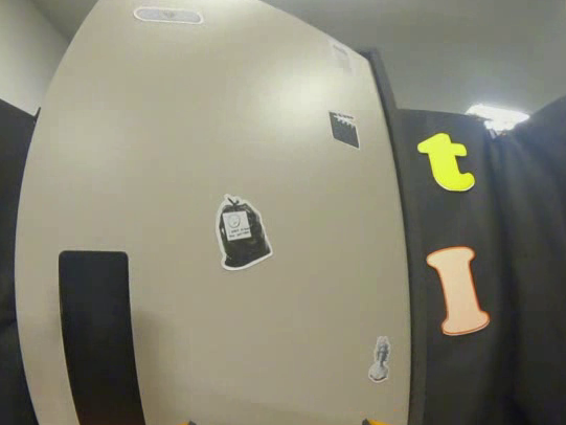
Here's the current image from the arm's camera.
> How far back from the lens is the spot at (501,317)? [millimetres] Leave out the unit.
795
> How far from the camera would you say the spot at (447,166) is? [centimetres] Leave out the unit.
103
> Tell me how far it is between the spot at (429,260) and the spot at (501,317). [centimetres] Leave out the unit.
31
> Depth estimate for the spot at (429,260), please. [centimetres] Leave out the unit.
88
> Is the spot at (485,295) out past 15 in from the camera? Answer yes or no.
Yes.
